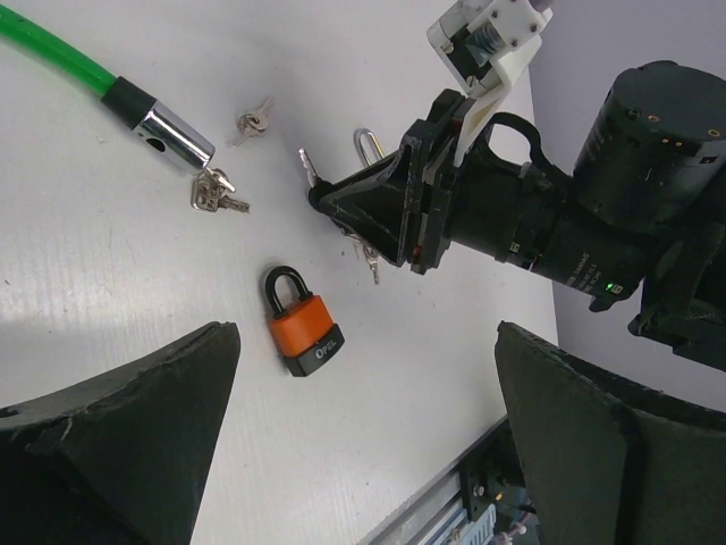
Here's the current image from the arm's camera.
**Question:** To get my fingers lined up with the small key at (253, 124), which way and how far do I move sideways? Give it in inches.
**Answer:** Something like 3.0 in to the left.

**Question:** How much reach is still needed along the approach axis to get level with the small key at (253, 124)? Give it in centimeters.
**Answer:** 18.5 cm or so.

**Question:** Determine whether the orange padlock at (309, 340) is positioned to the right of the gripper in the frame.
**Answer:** no

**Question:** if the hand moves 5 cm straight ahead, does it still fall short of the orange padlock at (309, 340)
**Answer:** yes

